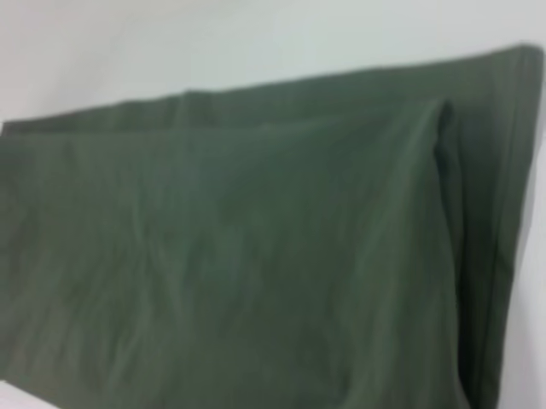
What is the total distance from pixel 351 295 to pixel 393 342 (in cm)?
3.7

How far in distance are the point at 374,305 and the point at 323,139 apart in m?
0.121

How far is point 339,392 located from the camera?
26.0 cm

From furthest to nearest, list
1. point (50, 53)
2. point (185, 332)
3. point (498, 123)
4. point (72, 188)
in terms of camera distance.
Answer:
point (50, 53) → point (72, 188) → point (185, 332) → point (498, 123)

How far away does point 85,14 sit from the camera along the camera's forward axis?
620mm

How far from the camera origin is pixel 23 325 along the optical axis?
408mm

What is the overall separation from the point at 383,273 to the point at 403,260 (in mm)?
12

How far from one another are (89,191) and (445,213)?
30.5cm

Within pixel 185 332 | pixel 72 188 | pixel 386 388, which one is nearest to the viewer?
pixel 386 388

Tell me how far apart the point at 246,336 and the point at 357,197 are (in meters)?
0.105

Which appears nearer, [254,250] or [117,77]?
[254,250]

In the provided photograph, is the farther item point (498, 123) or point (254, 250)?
point (254, 250)

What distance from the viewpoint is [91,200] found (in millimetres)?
440

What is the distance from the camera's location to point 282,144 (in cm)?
35.7

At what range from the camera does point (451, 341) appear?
0.245 m

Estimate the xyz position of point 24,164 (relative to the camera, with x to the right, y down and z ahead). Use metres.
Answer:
(-0.250, -0.041, 0.514)

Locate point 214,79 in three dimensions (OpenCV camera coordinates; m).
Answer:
(-0.053, -0.106, 0.434)

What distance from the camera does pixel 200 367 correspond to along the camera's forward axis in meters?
0.309

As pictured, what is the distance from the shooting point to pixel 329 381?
0.872ft

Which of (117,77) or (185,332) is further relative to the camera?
(117,77)

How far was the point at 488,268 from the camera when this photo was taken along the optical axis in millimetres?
253

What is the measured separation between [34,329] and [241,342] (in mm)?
191

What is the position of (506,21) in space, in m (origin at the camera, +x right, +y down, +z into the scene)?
(0.137, -0.111, 0.314)
